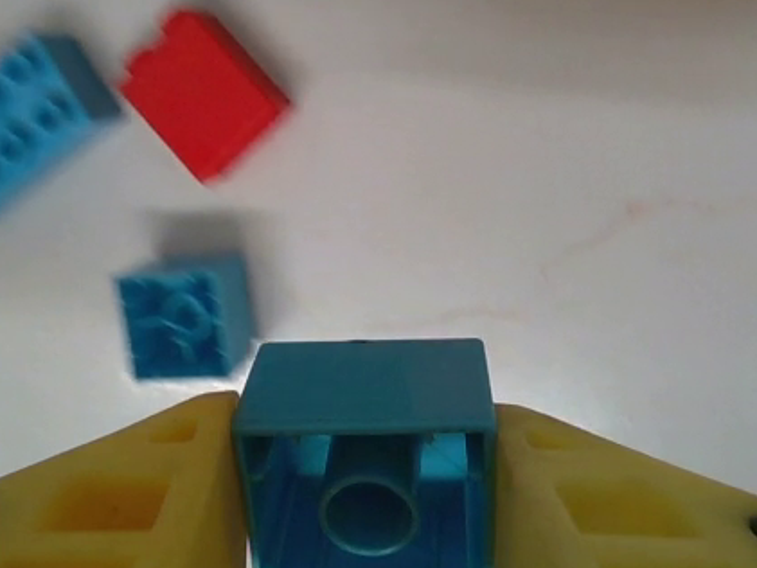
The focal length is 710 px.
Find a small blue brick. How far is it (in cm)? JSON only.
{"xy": [184, 317], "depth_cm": 20.7}
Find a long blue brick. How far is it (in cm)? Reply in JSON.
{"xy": [6, 128], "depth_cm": 20.4}
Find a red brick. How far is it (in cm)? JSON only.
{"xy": [204, 92], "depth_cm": 19.3}
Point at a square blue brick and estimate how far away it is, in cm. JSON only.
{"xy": [362, 387], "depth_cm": 8.5}
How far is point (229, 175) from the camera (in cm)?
21.2
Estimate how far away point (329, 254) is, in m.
0.21
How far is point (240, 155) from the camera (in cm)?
19.7
